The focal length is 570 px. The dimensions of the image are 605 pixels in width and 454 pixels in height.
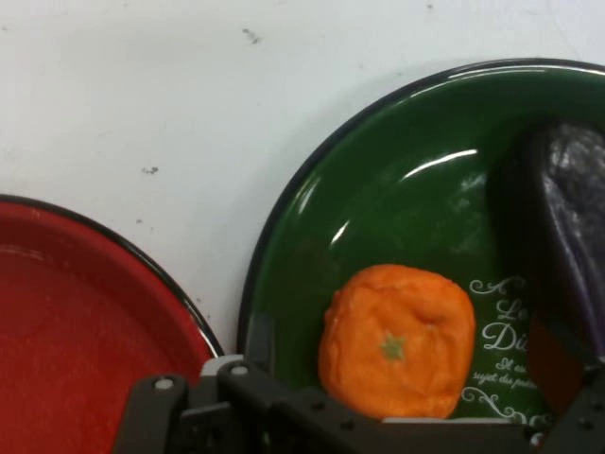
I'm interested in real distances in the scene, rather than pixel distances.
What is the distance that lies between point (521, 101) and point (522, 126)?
0.011 m

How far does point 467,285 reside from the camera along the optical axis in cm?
24.2

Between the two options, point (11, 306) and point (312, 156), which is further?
point (11, 306)

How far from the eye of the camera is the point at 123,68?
0.279 m

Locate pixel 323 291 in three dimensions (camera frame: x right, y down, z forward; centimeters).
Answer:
(0.9, 2.7, 23.9)

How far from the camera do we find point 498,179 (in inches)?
9.57

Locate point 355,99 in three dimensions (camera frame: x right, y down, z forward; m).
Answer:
(0.025, -0.059, 0.268)

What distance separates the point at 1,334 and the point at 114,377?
0.055m

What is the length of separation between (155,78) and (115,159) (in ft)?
0.144

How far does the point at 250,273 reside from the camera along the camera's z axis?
22.4cm

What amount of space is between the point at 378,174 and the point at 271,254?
0.197ft

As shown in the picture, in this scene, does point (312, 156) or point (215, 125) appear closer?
point (312, 156)

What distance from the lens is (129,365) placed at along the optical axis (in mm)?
243

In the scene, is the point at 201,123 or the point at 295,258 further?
the point at 201,123

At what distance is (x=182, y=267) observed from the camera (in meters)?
0.258

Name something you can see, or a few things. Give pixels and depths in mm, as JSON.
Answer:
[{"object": "glossy dark green plate", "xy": [378, 199], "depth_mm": 247}, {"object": "soft round tangerine-like fruit", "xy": [397, 341], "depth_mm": 193}]

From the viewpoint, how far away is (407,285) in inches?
7.85

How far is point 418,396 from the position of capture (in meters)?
0.189
